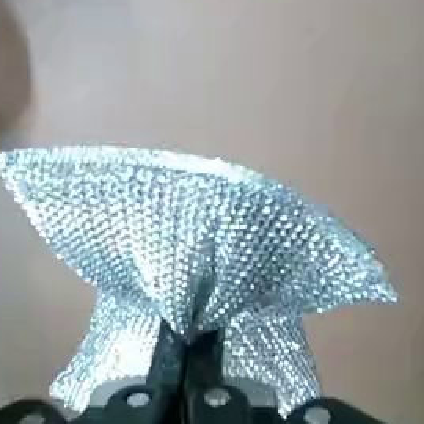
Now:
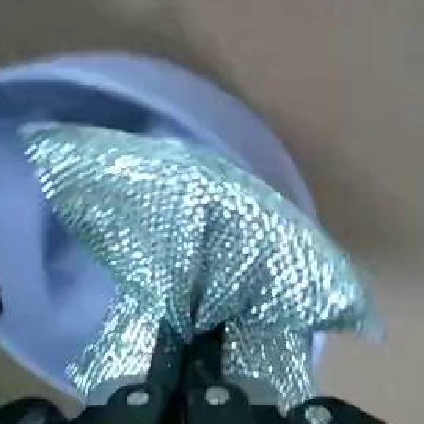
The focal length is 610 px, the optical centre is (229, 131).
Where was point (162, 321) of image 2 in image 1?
moved
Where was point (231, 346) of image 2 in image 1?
moved
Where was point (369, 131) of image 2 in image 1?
out of view
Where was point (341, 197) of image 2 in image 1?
out of view
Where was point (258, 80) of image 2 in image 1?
out of view
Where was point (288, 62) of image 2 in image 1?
out of view
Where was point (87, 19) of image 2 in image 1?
out of view
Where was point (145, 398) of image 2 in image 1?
on the gripper
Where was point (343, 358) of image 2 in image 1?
out of view
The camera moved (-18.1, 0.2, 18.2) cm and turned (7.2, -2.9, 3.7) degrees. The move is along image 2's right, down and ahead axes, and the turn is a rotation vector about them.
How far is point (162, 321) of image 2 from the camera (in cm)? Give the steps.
In image 1: it moved, so can't triangulate
Depth by eye ≈ 13.9 cm
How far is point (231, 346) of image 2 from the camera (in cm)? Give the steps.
In image 1: it moved, so can't triangulate
Depth by eye ≈ 13.4 cm
